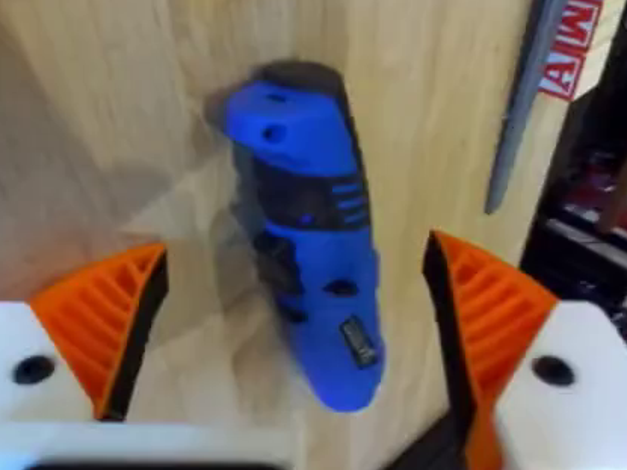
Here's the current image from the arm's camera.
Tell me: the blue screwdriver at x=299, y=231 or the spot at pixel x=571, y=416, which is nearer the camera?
the spot at pixel x=571, y=416

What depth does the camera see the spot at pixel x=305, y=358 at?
268 millimetres

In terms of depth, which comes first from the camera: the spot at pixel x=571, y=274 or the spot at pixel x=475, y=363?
the spot at pixel x=475, y=363

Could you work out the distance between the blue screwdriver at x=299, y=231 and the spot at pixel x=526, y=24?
202 millimetres

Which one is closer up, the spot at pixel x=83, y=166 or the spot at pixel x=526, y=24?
the spot at pixel x=83, y=166

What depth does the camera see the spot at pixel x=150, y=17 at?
154 millimetres

